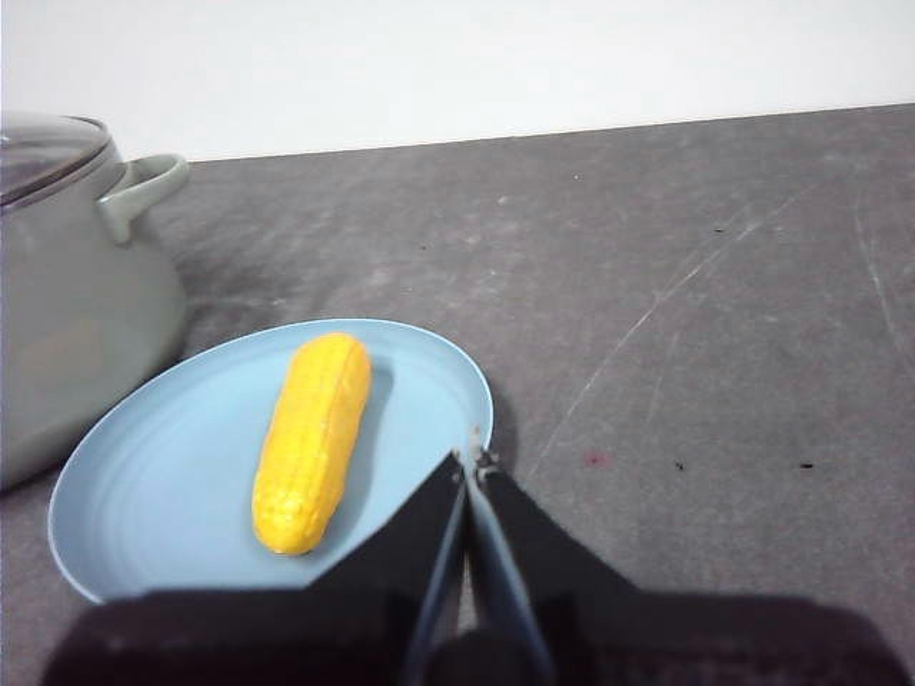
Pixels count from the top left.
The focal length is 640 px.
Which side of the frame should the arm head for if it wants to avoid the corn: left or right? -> right
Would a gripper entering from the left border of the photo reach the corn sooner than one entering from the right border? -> yes
